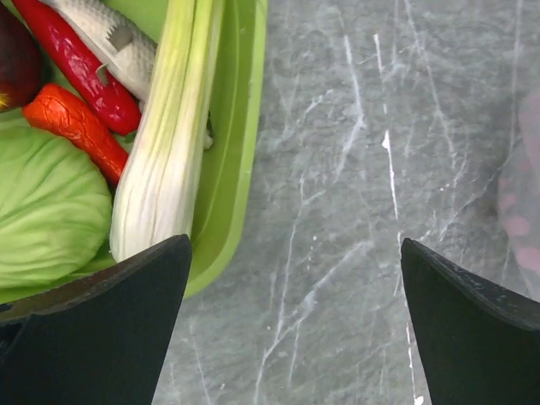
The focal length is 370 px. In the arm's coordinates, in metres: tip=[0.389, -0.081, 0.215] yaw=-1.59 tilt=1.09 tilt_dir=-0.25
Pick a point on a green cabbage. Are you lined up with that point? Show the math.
Green cabbage: at (30, 199)
Where the gripper would land if it went straight down: (234, 250)
Offset right in the image ≈ -0.121 m
Offset up in the image ≈ 0.026 m
Image right, in the arm's axes = (cos(yaw), sin(yaw)) = (cos(-1.59), sin(-1.59)) = (-0.019, -1.000)
Image up, in the arm's axes = (-sin(yaw), cos(yaw)) = (1.000, -0.019)
Move = offset right × image right + offset up × image up = -0.121 × (-0.019, -1.000) + 0.026 × (1.000, -0.019) = (0.028, 0.121) m
Goal = tip + move = (0.389, -0.081) + (0.028, 0.121) = (0.417, 0.040) m
Distance to move = √(0.028² + 0.121²) = 0.124 m
Lined up (within 0.02 m)? 0.124 ≥ 0.02, so no
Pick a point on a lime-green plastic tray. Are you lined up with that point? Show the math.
Lime-green plastic tray: at (239, 71)
Where the gripper would land if it went straight down: (234, 250)
Offset right in the image ≈ 0.001 m
Offset up in the image ≈ 0.143 m
Image right, in the arm's axes = (cos(yaw), sin(yaw)) = (cos(-1.59), sin(-1.59)) = (-0.019, -1.000)
Image up, in the arm's axes = (-sin(yaw), cos(yaw)) = (1.000, -0.019)
Move = offset right × image right + offset up × image up = 0.001 × (-0.019, -1.000) + 0.143 × (1.000, -0.019) = (0.143, -0.004) m
Goal = tip + move = (0.389, -0.081) + (0.143, -0.004) = (0.532, -0.085) m
Distance to move = √(0.143² + (-0.004)²) = 0.143 m
Lined up (within 0.02 m)? 0.143 ≥ 0.02, so no
